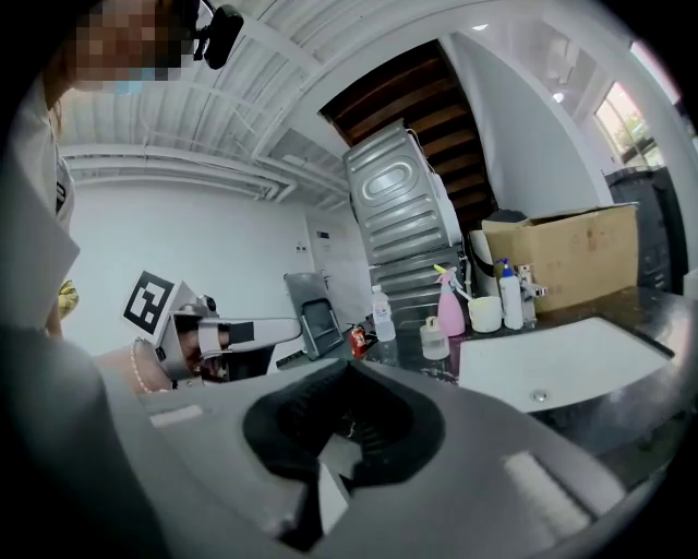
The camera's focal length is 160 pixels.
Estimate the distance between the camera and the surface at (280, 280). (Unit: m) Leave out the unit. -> 2.1
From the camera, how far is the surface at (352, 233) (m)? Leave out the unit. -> 3.5
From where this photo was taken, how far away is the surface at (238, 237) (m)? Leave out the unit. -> 1.7
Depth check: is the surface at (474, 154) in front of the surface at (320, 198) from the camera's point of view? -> Yep
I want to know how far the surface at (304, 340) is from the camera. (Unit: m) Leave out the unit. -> 1.9
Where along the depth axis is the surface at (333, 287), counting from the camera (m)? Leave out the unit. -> 2.8
